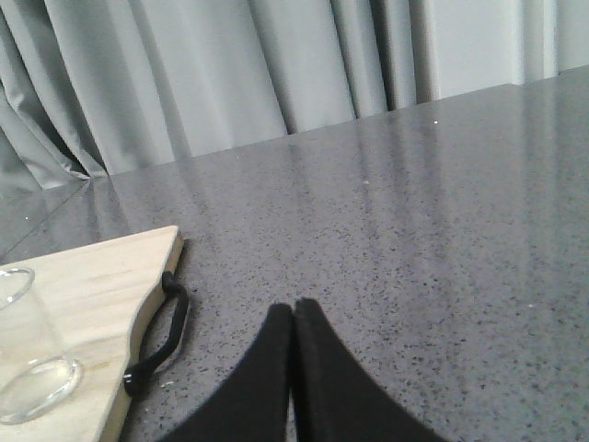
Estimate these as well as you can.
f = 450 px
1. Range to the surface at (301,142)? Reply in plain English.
The surface at (301,142) sits 65.2 cm from the camera.
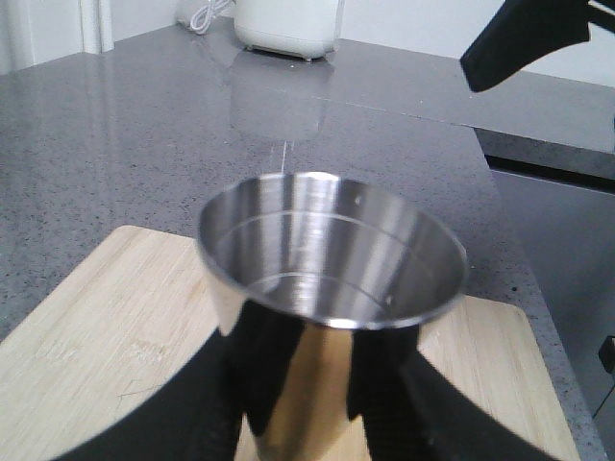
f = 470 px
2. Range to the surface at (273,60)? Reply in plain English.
The surface at (273,60) sits 91.7 cm from the camera.
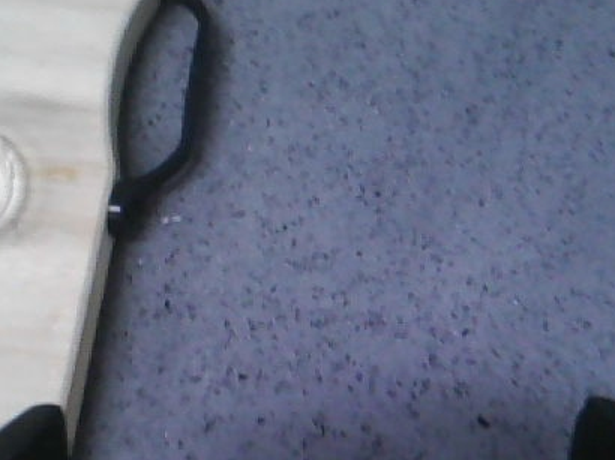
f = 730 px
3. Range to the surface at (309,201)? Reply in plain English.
The surface at (309,201) sits 23.8 cm from the camera.
